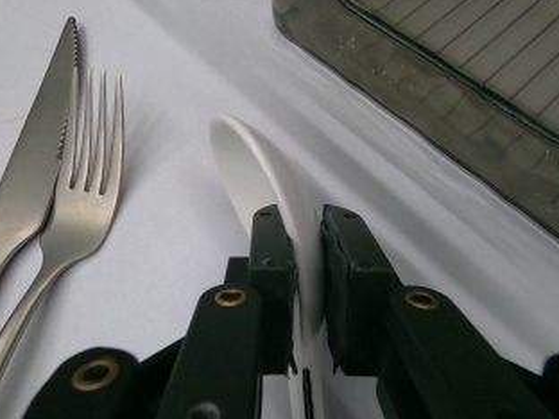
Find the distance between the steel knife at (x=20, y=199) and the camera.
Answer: The depth is 128 millimetres.
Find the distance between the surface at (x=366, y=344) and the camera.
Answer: The depth is 75 millimetres.
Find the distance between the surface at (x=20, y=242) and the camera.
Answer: The depth is 122 millimetres.
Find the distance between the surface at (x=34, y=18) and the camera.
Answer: The depth is 168 millimetres.
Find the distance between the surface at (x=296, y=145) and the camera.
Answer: The depth is 133 millimetres.
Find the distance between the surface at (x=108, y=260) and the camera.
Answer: The depth is 120 millimetres.
